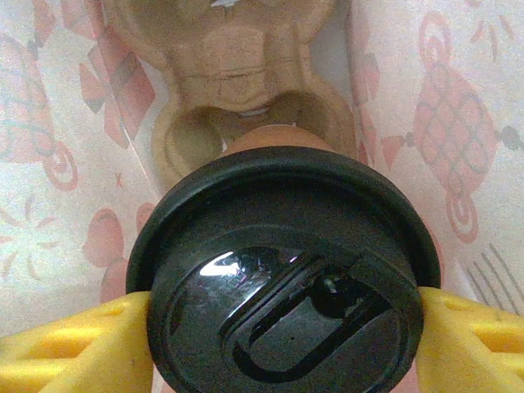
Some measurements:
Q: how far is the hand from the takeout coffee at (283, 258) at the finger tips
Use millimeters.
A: 26 millimetres
